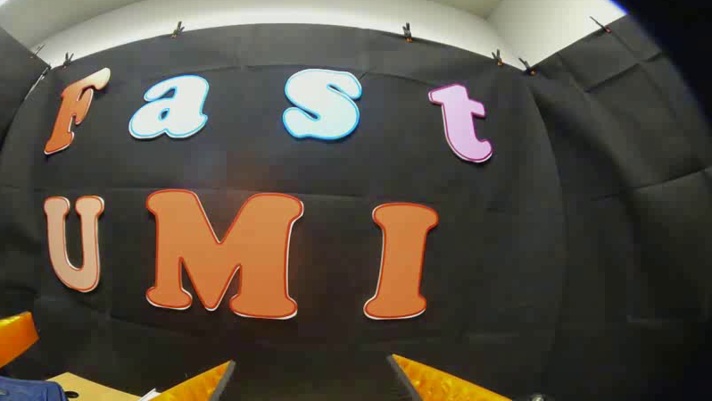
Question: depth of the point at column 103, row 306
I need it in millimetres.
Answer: 472 mm.

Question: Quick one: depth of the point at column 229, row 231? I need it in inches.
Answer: 22.1 in.

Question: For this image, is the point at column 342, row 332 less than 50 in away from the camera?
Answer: Yes.

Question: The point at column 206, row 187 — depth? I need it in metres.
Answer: 0.572 m.

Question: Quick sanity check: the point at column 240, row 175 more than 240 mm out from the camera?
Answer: Yes.

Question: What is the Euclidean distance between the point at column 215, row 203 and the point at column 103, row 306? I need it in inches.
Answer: 18.1 in.

